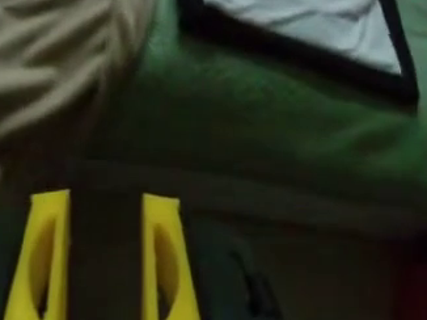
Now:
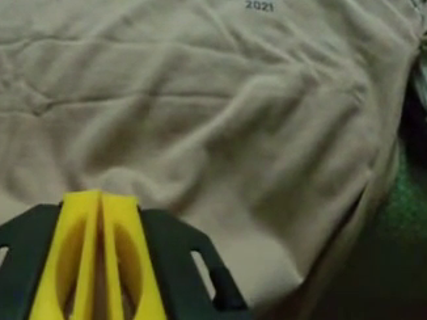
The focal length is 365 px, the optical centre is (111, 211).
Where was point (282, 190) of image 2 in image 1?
[58, 46]
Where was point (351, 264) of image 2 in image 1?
[124, 107]
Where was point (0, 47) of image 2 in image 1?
out of view
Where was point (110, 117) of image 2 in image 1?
out of view
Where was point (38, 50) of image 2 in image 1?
out of view
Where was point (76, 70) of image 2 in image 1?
out of view
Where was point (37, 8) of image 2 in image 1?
out of view
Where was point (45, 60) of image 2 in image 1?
out of view
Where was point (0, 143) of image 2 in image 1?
out of view
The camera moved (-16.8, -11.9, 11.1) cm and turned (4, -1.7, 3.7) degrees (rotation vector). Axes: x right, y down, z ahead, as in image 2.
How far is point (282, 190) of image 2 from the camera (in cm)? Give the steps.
In image 1: (58, 46)
Lens distortion: too large to triangulate
Depth ≈ 23.4 cm
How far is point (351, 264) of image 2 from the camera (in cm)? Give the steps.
In image 1: (124, 107)
Lens distortion: too large to triangulate
Depth ≈ 24.6 cm
